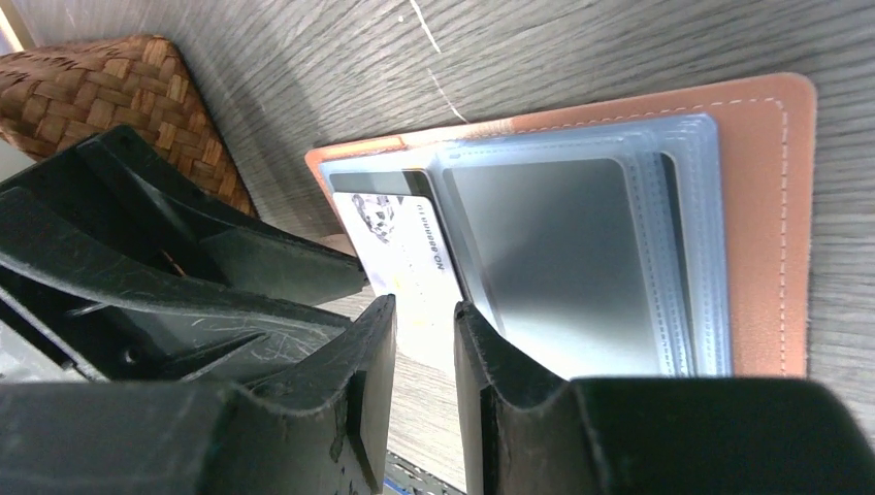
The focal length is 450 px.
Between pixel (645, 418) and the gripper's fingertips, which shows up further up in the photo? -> the gripper's fingertips
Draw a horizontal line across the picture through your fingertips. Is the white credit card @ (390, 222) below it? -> no
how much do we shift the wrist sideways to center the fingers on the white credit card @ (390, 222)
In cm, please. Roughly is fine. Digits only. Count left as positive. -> 1
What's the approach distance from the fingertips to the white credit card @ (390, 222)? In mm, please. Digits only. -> 26
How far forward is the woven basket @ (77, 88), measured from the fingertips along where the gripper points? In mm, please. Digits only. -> 92
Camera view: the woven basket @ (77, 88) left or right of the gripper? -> left
